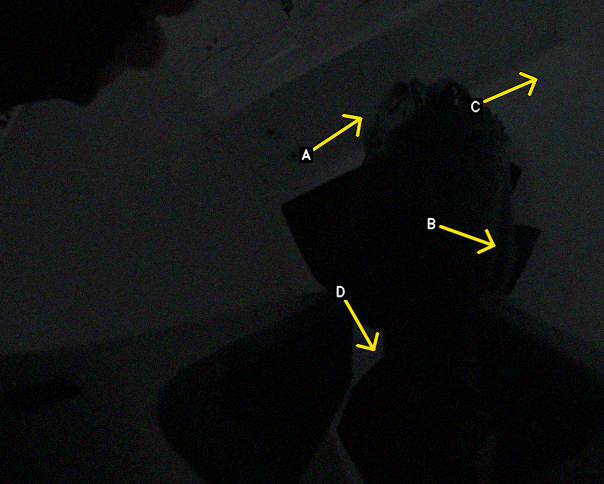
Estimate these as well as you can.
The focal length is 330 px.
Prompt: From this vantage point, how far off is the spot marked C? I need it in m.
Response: 0.185

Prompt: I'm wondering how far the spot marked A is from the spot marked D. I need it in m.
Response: 0.164

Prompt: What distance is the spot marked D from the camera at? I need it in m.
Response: 0.199

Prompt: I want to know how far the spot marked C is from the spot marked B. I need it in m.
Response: 0.162

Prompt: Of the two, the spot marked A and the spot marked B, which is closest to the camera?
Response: spot marked B

